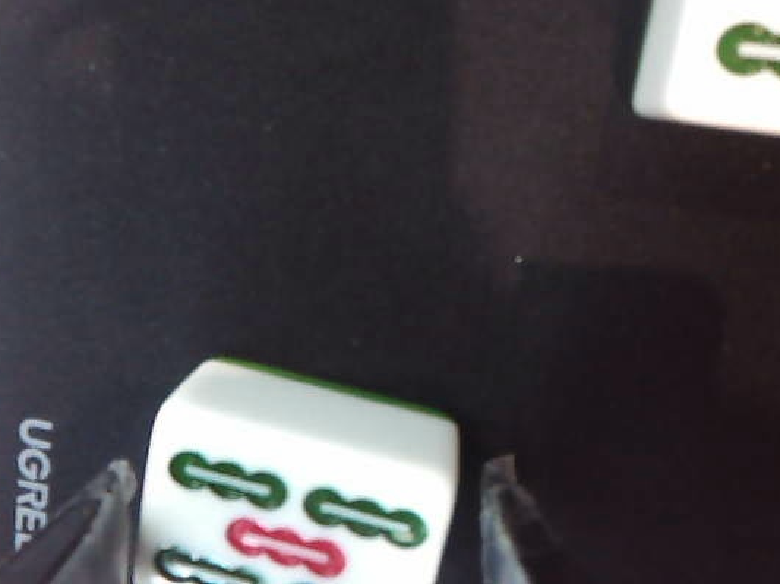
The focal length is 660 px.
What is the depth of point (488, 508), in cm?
9.4
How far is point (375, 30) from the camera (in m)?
0.10
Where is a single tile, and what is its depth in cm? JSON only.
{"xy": [302, 488], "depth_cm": 9.2}
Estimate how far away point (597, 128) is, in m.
0.10
